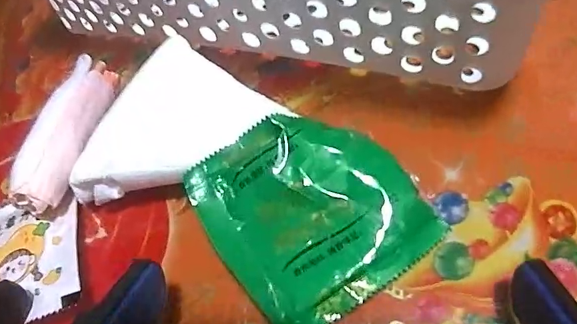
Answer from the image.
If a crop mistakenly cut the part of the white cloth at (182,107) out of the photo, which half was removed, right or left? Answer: left
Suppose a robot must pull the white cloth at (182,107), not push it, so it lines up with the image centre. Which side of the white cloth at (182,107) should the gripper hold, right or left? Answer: right
